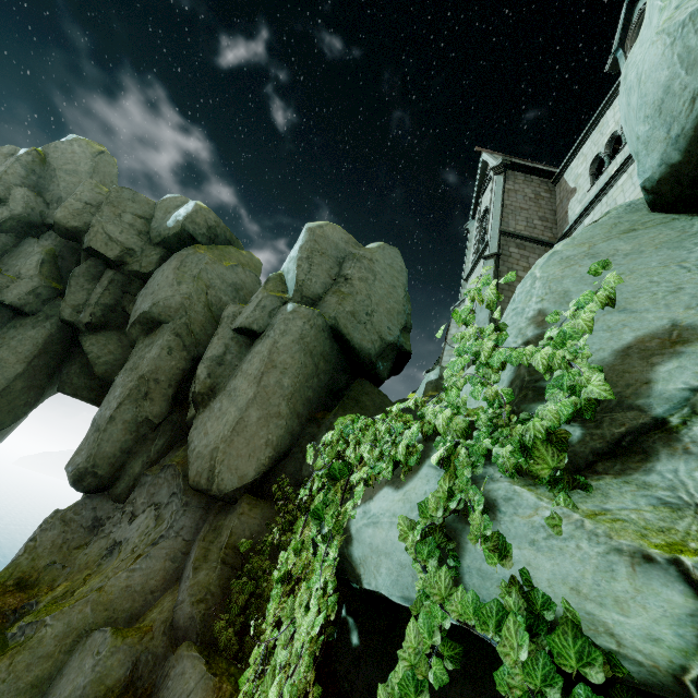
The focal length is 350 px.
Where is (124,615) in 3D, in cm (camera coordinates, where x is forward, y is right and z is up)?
(628, -403, -480)

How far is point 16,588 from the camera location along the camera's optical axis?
7.22 meters

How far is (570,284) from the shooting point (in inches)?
110

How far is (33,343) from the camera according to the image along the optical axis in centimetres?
1136

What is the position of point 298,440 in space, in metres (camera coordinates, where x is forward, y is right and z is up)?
(8.33, -1.21, -2.17)

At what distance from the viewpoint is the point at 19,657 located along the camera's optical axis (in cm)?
572

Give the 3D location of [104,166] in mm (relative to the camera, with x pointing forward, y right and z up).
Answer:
(15195, -10660, 7954)

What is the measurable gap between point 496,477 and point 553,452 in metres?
0.37

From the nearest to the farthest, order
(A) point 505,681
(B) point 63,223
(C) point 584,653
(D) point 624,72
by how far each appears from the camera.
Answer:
(C) point 584,653, (A) point 505,681, (D) point 624,72, (B) point 63,223

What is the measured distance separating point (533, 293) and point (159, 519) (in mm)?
8668

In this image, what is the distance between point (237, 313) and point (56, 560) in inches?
275

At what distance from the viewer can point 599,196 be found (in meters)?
14.6

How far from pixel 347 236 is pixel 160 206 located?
684cm

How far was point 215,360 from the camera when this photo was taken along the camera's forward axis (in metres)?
9.16

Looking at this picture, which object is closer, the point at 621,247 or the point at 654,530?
the point at 654,530

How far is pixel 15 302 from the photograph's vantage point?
11.2 meters

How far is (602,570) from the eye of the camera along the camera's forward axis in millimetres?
1482

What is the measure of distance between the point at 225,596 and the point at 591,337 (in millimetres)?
6717

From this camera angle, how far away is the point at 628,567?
4.64 ft

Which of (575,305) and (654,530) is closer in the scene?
(654,530)

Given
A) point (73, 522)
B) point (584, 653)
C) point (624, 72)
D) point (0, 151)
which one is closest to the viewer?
point (584, 653)

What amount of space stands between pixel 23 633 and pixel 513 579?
886 cm
